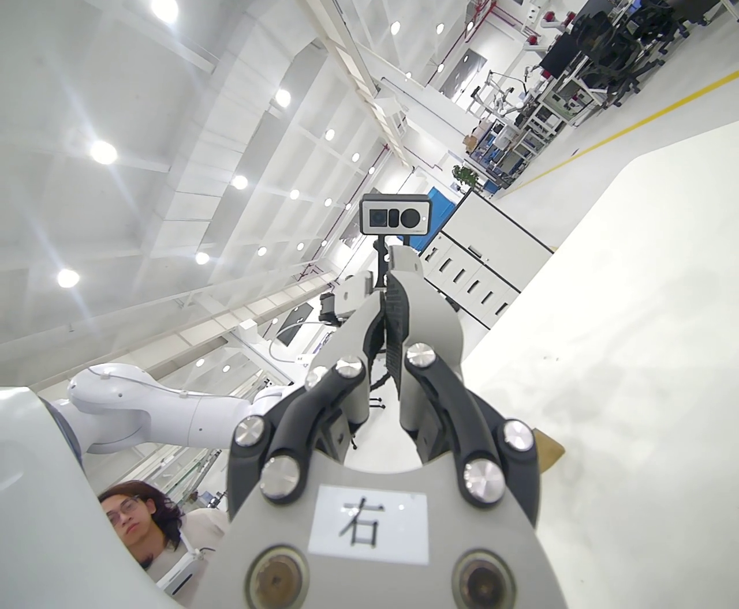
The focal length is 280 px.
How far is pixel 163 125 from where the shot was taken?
2.448m

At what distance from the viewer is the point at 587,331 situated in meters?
0.301

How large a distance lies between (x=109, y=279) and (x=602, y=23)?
21.738ft

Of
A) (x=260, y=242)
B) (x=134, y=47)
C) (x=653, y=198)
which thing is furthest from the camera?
(x=260, y=242)

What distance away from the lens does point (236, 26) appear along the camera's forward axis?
233.4 cm

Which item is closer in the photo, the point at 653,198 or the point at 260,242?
the point at 653,198

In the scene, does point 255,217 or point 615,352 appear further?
point 255,217

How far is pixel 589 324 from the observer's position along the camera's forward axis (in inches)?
12.04

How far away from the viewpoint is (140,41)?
1.865 m

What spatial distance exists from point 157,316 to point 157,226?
1.553 meters

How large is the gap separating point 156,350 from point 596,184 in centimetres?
582.1

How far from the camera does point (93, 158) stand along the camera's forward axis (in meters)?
2.142

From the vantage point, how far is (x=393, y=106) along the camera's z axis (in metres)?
4.722

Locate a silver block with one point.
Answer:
[352,296]

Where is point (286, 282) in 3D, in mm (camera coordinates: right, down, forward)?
(-2032, -230, 6377)

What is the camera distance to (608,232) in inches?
15.00

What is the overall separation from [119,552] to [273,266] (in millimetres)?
5707

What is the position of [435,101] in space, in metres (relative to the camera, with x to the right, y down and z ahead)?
(1.027, -3.198, 4.505)
